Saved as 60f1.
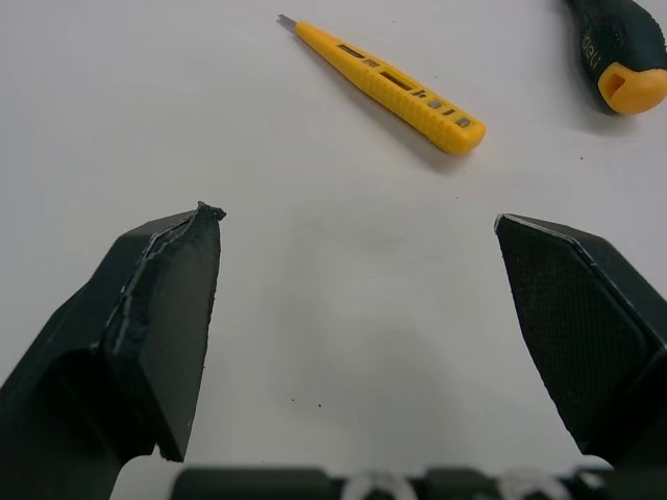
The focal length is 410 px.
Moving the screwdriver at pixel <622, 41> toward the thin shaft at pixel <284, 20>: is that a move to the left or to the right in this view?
Left.
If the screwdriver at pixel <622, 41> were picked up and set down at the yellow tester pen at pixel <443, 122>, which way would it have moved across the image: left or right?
Left.
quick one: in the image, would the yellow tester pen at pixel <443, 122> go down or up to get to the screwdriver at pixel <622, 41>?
Up.
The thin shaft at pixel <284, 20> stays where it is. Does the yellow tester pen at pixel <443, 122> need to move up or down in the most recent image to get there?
Up.
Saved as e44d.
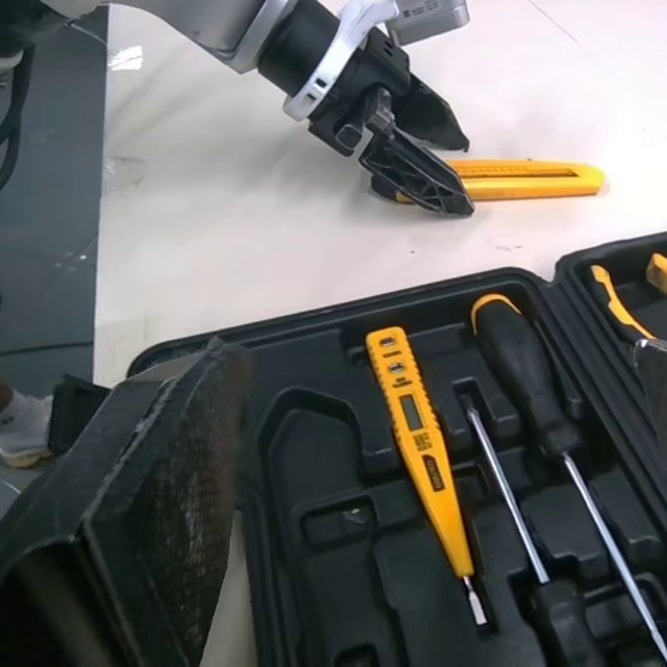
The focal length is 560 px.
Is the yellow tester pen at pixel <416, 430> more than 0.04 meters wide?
No.
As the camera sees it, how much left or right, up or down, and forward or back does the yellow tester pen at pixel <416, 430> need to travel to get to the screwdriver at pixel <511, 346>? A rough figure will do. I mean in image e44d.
Right: 0.04 meters / up: 0.03 meters / forward: 0.02 meters.
